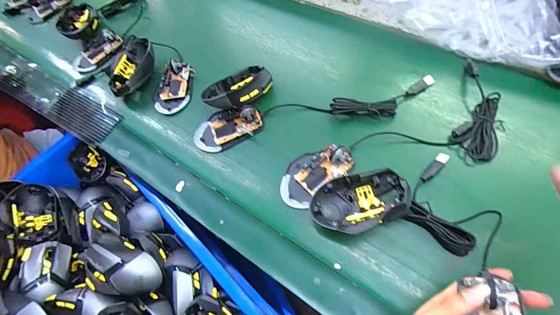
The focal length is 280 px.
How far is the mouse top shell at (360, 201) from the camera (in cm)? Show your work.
Opposite edges: (311, 216), (410, 189)
Actual span ~ 12.8 cm
Span in the image = sqrt((410 - 311)**2 + (216 - 189)**2) = 103 px
Depth = focal length * actual span / span in the image = 280 * 12.8 / 103 = 34.8 cm
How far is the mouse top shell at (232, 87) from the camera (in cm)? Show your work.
Opposite edges: (206, 104), (270, 74)
Actual span ~ 11.5 cm
Span in the image = sqrt((270 - 206)**2 + (104 - 74)**2) = 71 px
Depth = focal length * actual span / span in the image = 280 * 11.5 / 71 = 45.4 cm
